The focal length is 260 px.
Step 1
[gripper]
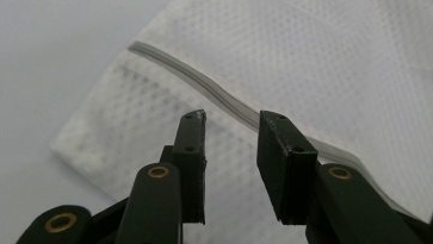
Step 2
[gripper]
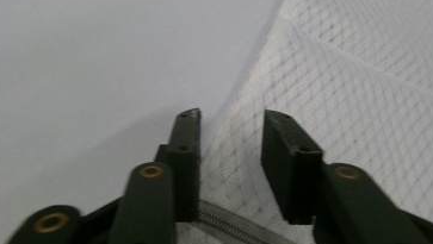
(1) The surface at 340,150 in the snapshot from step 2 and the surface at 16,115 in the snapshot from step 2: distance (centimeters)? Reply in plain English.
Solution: Measured point to point, the surface at 340,150 in the snapshot from step 2 and the surface at 16,115 in the snapshot from step 2 are 14 cm apart.
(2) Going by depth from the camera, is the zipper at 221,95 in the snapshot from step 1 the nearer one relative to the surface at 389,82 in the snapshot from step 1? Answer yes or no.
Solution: yes
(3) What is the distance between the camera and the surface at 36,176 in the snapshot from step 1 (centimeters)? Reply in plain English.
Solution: The depth of the surface at 36,176 in the snapshot from step 1 is 12 cm.
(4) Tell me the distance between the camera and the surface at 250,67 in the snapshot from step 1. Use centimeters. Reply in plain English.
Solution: From the lens, the surface at 250,67 in the snapshot from step 1 is about 18 cm away.
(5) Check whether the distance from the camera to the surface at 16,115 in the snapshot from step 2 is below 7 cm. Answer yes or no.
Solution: no
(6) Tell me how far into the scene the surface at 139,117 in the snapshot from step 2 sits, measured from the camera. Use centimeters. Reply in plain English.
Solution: Looking through the camera, the surface at 139,117 in the snapshot from step 2 is about 11 cm away.
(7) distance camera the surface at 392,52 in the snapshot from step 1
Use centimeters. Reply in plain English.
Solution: The camera sees the surface at 392,52 in the snapshot from step 1 at a depth of 22 cm.
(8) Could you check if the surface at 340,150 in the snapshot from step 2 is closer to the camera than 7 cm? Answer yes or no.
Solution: no
